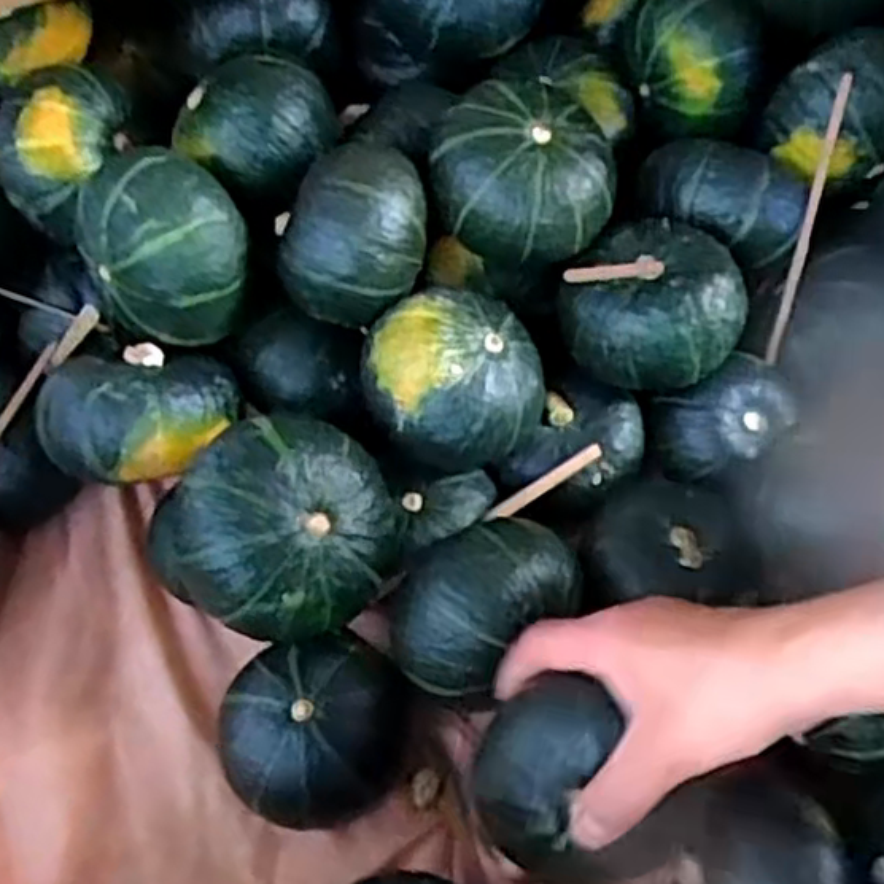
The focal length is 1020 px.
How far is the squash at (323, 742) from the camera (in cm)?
47.5
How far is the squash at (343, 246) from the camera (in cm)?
51.0
